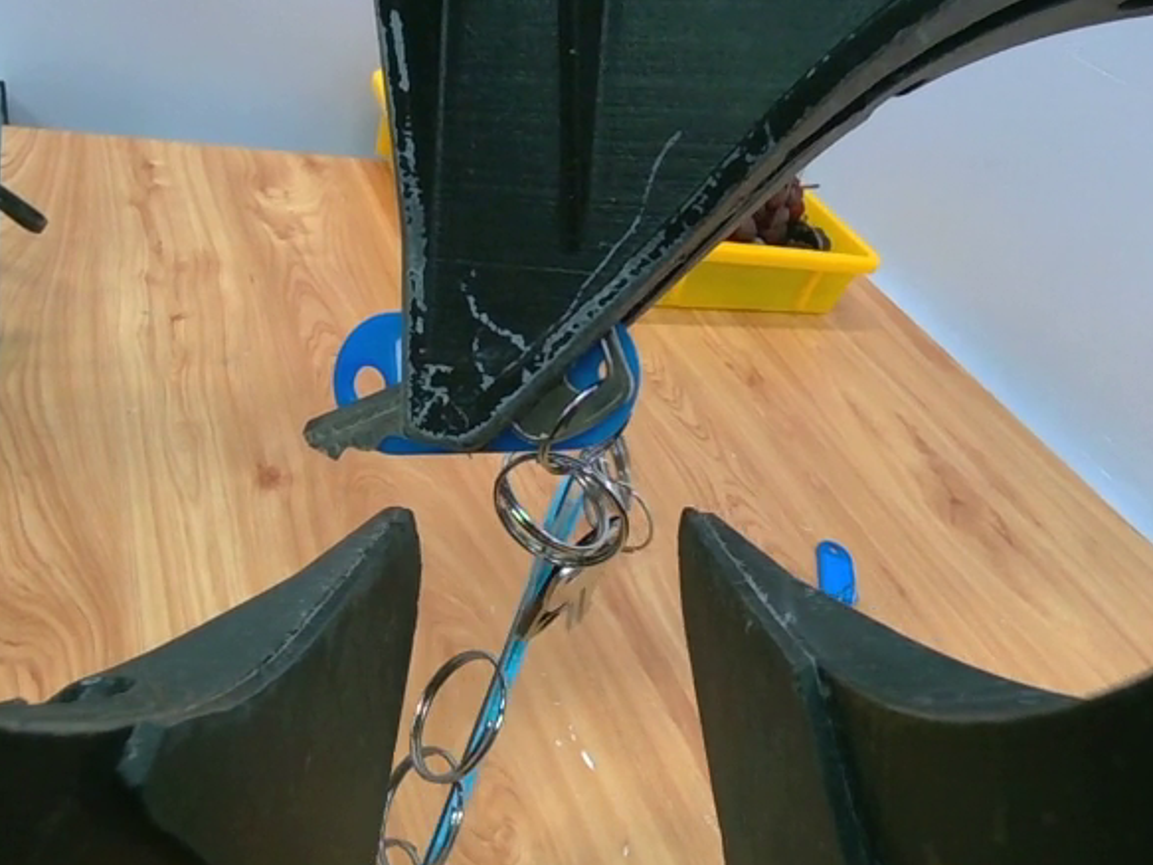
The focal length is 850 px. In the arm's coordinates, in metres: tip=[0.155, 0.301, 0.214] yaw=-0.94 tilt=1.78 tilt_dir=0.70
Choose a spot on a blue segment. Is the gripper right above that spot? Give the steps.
Blue segment: pixel (372, 351)
Spot straight below the gripper: (525, 533)
Gap right in the picture: about -0.032 m
Gap up in the picture: about 0.002 m
Picture right, in the arm's axes = (cos(yaw), sin(yaw)) = (cos(-0.94), sin(-0.94)) = (0.590, -0.808)
Picture up, in the arm's axes = (-sin(yaw), cos(yaw)) = (0.808, 0.590)
Move = gap right * picture right + gap up * picture up = -0.032 * (0.590, -0.808) + 0.002 * (0.808, 0.590) = (-0.017, 0.027) m
New position = tip + move = (0.155, 0.301) + (-0.017, 0.027) = (0.138, 0.328) m
Distance to move = sqrt((-0.017)^2 + 0.027^2) = 0.032 m
Lined up (within 0.02 m)? 0.032 >= 0.02, so no
